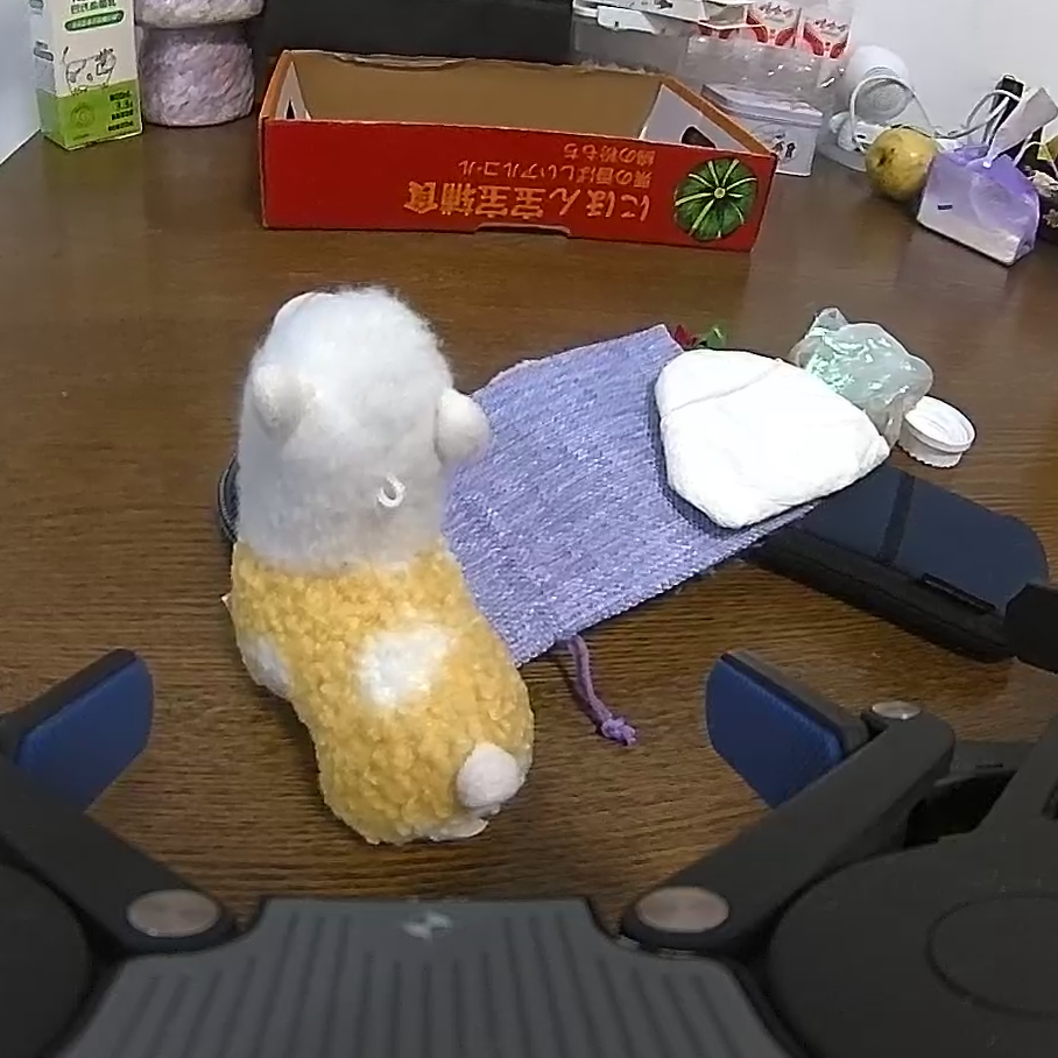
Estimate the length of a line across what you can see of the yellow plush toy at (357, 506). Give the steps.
Actual size ≈ 12.8 cm
Endpoints: (325, 292), (407, 840)
Size in pixels = √((407 - 325)² + (840 - 292)²) = 554 px
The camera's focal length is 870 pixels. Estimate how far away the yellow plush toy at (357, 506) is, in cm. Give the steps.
Depth = focal length × actual size / size in pixels = 870 × 12.8 / 554 = 20.1 cm
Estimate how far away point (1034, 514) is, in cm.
34.2
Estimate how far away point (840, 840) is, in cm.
6.8
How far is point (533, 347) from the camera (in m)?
0.421
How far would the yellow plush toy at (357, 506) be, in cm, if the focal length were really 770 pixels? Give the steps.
Depth = focal length × actual size / size in pixels = 770 × 12.8 / 554 = 17.8 cm
